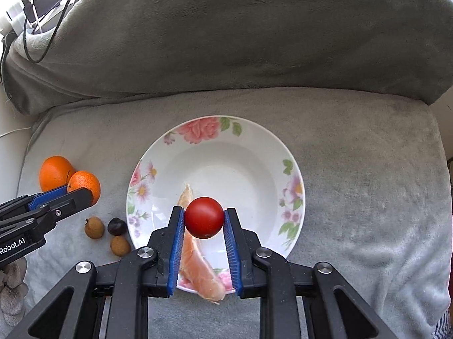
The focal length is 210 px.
Operator: the red cherry tomato at (203, 216) broader than 4 centimetres
Robot: nope
Operator: Need depth of the grey cushion at (366, 184) from the camera. Don't use digits.
Robot: seventeen centimetres
Operator: What is the distance between the grey cushion at (366, 184) and the red cherry tomato at (203, 216), measured point to point? Don't use digits.
Robot: nineteen centimetres
